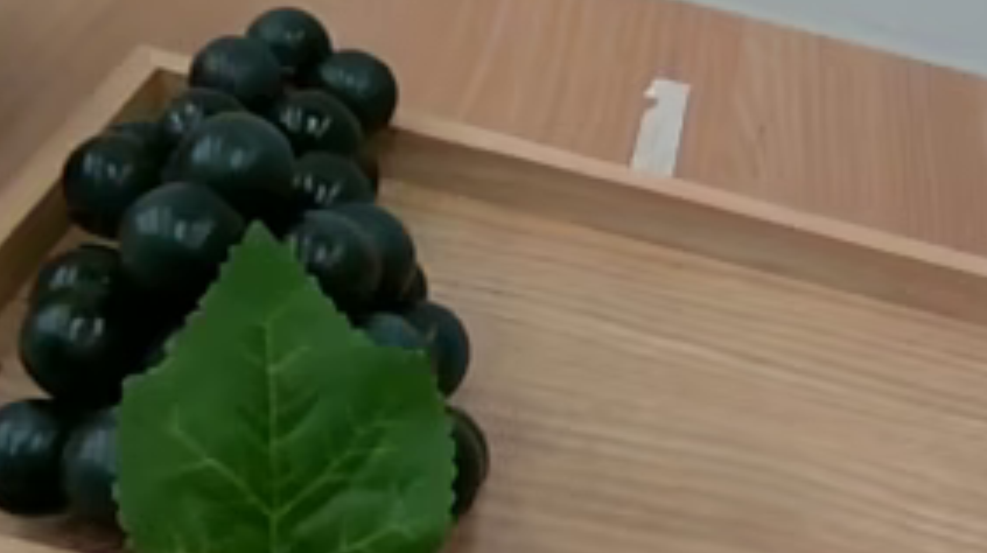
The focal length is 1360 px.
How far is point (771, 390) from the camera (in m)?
0.310
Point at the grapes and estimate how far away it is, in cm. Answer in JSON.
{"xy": [225, 243], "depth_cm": 22.4}
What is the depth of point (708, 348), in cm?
31.6
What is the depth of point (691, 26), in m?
0.456
